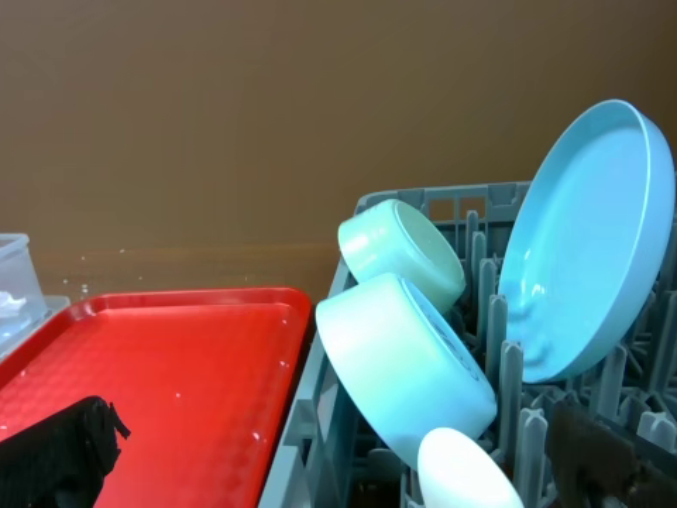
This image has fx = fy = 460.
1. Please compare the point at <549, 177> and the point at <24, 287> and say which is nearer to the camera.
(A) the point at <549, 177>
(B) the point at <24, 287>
(A) the point at <549, 177>
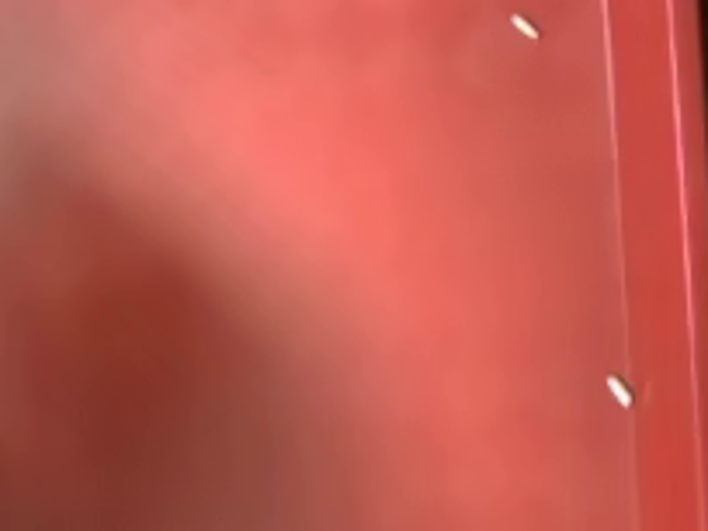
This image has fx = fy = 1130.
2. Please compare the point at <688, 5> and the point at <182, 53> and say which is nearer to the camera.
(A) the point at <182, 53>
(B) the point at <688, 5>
(B) the point at <688, 5>
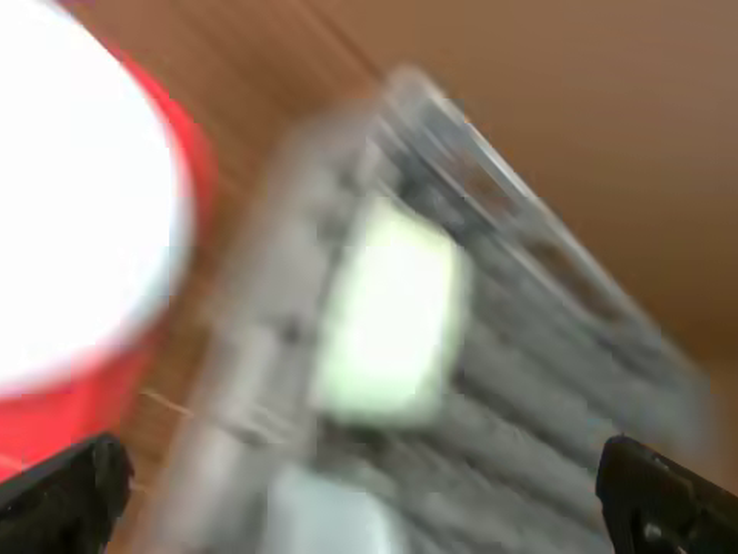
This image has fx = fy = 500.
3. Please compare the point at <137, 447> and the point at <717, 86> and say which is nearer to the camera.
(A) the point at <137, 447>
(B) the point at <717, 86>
(A) the point at <137, 447>
